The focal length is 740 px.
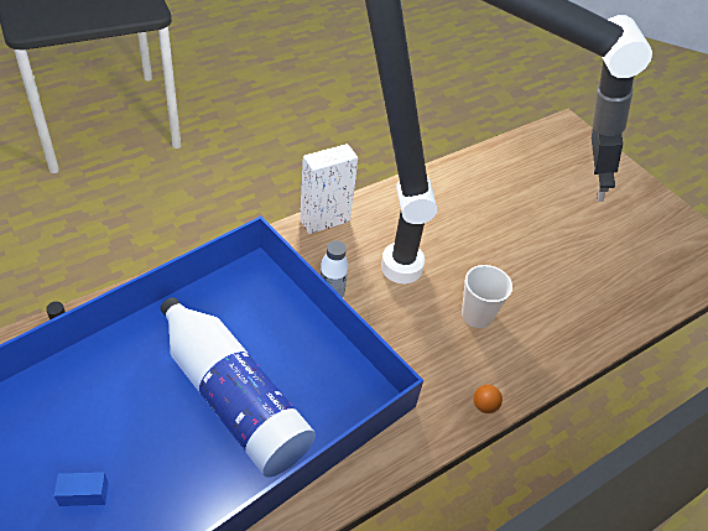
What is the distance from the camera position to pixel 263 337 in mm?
1166

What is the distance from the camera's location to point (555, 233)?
138.3 cm

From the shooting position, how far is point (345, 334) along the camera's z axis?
3.867 feet

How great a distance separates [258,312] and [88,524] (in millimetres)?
402

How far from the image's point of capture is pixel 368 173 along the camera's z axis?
7.815ft

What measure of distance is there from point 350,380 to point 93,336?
403 mm

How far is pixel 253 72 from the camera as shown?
2.685m

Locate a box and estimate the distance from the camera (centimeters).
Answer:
[327, 188], 125.8 centimeters

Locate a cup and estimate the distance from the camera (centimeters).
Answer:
(488, 289), 122.6 centimeters

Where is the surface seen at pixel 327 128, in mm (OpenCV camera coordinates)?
(-90, -467, 2515)

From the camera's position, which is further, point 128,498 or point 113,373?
point 113,373

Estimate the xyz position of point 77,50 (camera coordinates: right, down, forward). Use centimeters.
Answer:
(-100.3, -78.1, 267.7)

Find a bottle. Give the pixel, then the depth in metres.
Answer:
(237, 390), 1.002 metres

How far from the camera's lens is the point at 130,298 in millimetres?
1146

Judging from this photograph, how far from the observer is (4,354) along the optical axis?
3.418ft

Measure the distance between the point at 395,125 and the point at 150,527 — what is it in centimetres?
62.6

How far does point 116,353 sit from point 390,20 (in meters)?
0.632

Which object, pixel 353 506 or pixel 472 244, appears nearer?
pixel 353 506

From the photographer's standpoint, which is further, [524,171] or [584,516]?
[524,171]

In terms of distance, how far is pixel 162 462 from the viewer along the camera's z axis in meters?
1.016
